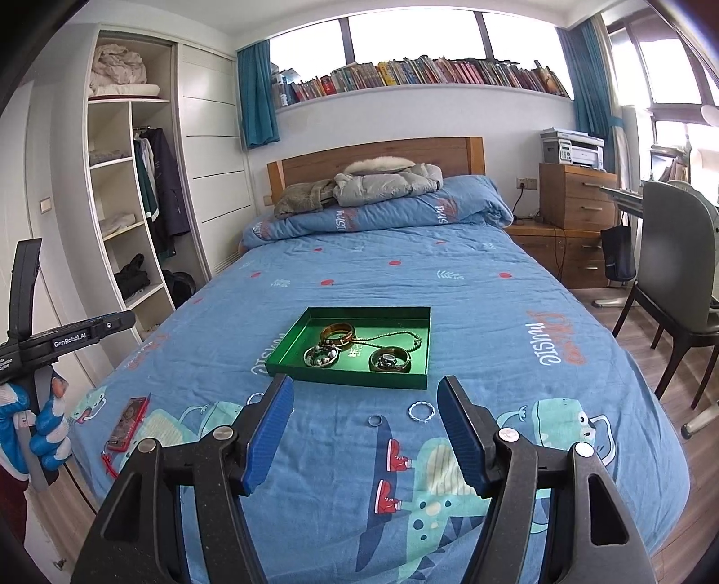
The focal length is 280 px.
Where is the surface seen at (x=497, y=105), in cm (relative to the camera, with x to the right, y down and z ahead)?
(92.8, -141.4, 140.5)

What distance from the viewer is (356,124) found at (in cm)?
164.8

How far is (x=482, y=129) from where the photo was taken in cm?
152.1

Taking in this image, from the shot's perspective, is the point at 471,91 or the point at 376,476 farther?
the point at 471,91

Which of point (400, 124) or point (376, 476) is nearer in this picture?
point (376, 476)

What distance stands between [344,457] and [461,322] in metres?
0.389

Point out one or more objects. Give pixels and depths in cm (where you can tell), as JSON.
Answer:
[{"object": "chair", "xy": [673, 278]}, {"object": "chain necklace", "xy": [394, 335]}, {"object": "red phone", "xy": [127, 423]}, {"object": "green tray", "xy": [292, 344], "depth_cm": 59.3}]

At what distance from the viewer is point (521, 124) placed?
143.1 cm

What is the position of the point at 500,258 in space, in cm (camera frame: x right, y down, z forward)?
(50.3, -18.1, 93.7)

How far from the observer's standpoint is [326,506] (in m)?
0.278

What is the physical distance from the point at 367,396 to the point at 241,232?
187.9 cm

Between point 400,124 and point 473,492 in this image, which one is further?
point 400,124

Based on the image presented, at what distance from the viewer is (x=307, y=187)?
1530 mm

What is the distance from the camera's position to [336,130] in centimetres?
169.1

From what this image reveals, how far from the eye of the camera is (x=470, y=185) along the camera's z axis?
1.415 m

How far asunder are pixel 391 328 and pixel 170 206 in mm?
1473

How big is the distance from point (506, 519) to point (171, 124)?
6.534ft

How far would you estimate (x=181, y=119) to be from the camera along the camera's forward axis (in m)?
1.115
